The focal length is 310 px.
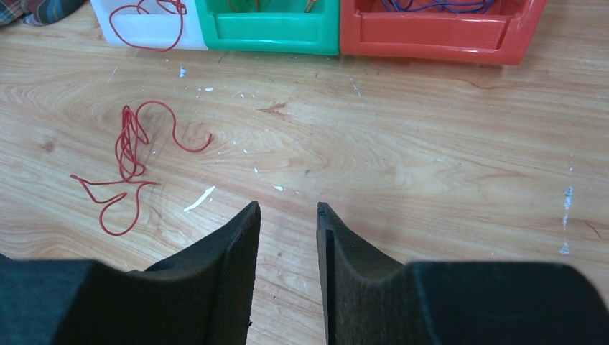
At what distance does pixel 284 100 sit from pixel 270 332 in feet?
0.60

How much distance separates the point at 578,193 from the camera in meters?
0.19

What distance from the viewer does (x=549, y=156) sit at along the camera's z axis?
0.20 meters

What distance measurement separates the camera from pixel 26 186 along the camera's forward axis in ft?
1.07

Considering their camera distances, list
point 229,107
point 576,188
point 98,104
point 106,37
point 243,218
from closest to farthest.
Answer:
point 243,218
point 576,188
point 229,107
point 106,37
point 98,104

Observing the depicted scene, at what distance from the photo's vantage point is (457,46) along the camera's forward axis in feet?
0.67

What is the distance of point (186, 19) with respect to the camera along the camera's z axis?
26.4 cm

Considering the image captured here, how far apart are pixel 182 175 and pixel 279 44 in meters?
0.14

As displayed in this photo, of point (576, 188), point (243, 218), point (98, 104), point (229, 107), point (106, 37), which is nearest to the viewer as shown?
point (243, 218)

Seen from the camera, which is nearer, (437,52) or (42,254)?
(437,52)

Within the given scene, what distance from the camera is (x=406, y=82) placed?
0.793ft

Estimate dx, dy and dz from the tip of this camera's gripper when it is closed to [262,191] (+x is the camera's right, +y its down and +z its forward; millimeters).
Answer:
(-26, -3, 100)

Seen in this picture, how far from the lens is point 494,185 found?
0.668 feet

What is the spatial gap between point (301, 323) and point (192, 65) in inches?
10.15

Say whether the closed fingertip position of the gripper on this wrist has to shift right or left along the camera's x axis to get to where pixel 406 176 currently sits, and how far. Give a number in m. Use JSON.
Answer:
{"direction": "right", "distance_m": 0.081}

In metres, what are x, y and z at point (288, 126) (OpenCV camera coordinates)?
(-0.011, -0.037, 0.259)

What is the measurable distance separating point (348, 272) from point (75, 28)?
478 millimetres

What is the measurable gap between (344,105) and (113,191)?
0.755 feet

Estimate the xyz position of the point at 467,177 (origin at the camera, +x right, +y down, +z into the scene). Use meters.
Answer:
(0.113, 0.004, 0.210)

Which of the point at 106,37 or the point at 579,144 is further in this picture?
the point at 106,37

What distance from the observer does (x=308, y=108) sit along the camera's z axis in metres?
0.26

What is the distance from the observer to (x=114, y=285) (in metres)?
0.04

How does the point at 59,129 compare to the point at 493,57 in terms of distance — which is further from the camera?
the point at 59,129

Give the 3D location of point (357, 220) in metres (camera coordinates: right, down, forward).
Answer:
(0.040, 0.036, 0.222)

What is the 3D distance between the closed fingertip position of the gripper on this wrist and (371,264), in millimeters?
76

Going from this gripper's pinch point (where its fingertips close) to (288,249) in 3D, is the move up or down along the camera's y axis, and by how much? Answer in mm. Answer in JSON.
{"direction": "down", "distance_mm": 39}

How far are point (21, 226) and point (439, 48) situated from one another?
41.8 centimetres
